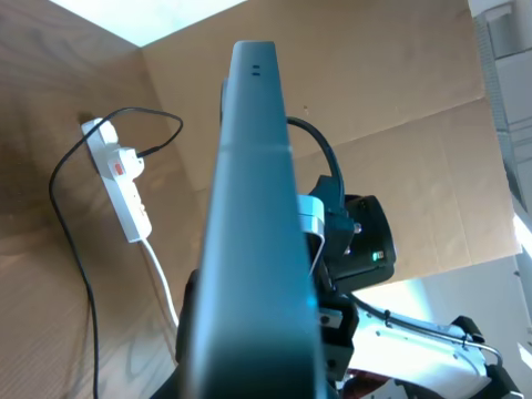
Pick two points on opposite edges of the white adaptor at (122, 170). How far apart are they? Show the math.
Actual size: about 19.7 cm
Opposite edges: (103, 124), (149, 233)
Apparent size = sqrt((149 - 103)^2 + (233 - 124)^2) = 118 px
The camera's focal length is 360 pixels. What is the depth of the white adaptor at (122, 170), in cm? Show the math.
Depth = focal length * actual size / apparent size = 360 * 19.7 / 118 = 60.1 cm
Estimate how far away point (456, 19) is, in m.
0.812
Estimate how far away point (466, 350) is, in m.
0.367
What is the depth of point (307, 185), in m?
0.962
